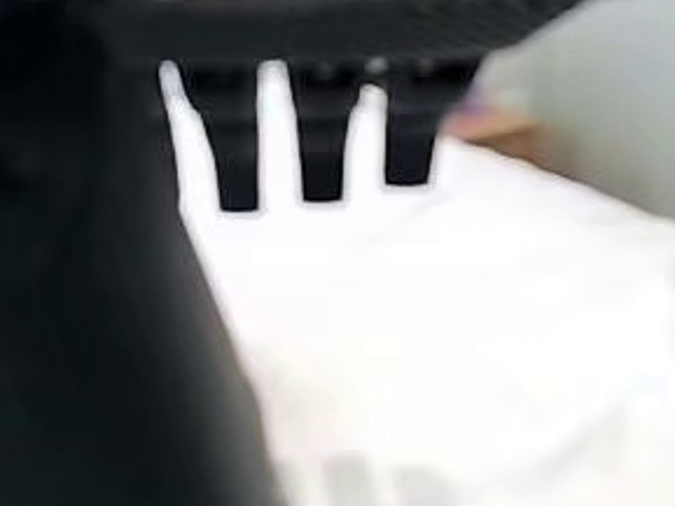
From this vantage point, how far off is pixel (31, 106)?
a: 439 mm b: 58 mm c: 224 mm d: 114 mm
b
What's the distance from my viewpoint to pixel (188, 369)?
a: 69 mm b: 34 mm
a
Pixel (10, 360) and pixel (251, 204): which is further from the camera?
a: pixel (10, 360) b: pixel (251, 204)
b
